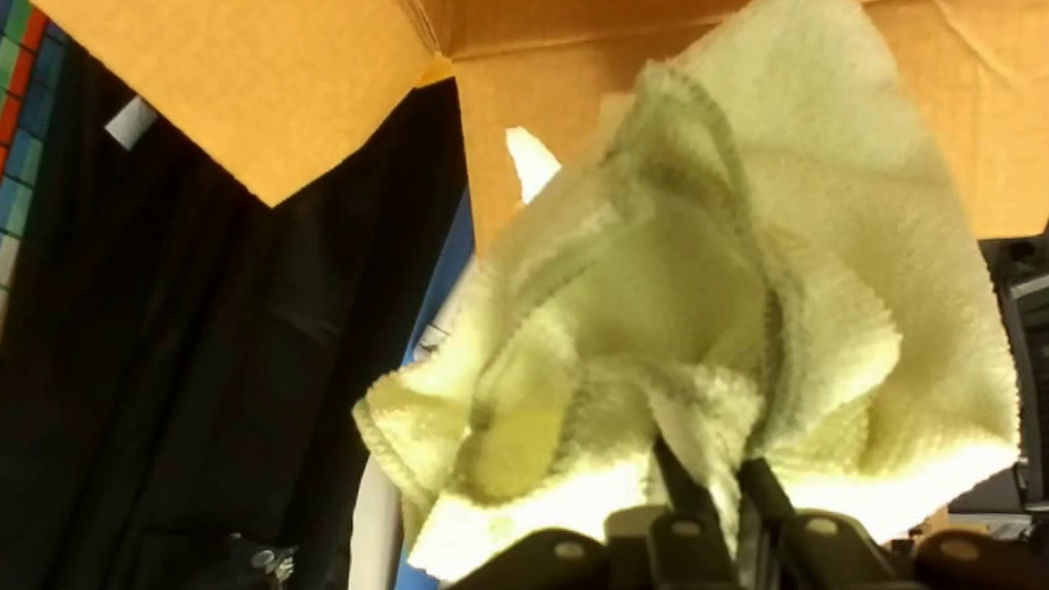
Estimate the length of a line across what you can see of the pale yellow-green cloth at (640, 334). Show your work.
True span ≈ 13.5 cm
Endpoints: (368, 446), (958, 205)
Apparent span = √((958 - 368)² + (446 - 205)²) = 637 px
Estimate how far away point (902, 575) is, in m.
0.120
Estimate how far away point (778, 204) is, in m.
0.167
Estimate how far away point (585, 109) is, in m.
0.388
